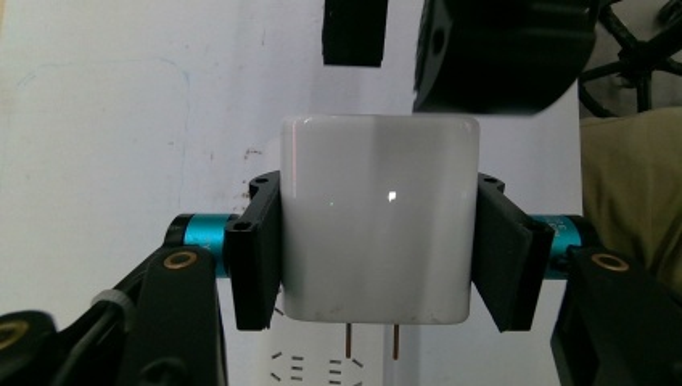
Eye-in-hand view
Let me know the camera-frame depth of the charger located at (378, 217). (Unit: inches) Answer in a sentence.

From where the picture was taken, the charger located at (378, 217) is about 2.8in away.

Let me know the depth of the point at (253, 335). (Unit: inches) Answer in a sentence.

From where the picture was taken, the point at (253, 335) is about 10.3in away.

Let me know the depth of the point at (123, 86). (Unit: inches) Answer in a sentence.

From where the picture was taken, the point at (123, 86) is about 11.9in away.

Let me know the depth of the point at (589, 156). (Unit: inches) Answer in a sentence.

From where the picture was taken, the point at (589, 156) is about 14.4in away.

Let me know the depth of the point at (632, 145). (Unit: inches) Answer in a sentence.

From where the picture was taken, the point at (632, 145) is about 13.5in away.

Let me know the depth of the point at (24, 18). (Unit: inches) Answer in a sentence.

From where the picture was taken, the point at (24, 18) is about 12.8in away.

